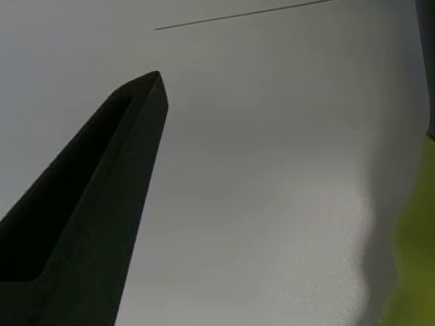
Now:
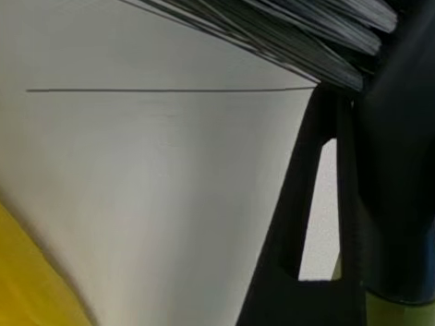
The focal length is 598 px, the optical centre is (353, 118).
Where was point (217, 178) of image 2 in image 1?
out of view
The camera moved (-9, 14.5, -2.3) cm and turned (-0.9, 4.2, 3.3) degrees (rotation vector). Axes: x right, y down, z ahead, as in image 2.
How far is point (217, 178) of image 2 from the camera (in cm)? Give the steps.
In image 1: out of view, so can't triangulate
Depth ≈ 19.2 cm
